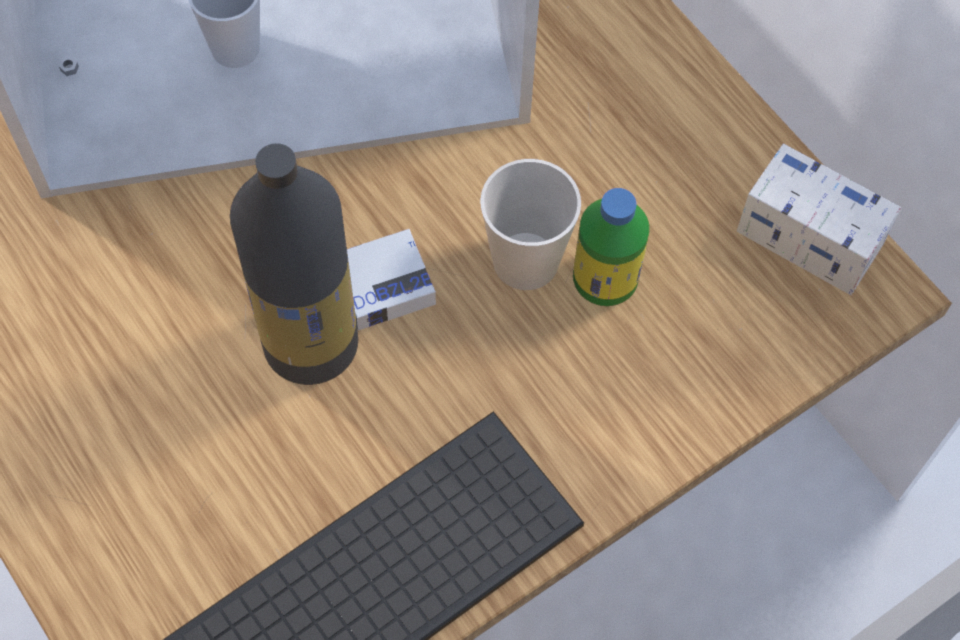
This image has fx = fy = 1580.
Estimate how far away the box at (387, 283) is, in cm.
150.0
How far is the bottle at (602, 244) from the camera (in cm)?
139.4
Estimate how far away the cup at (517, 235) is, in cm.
151.6
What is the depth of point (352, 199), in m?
1.516
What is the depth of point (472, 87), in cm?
156.1
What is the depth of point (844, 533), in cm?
227.5
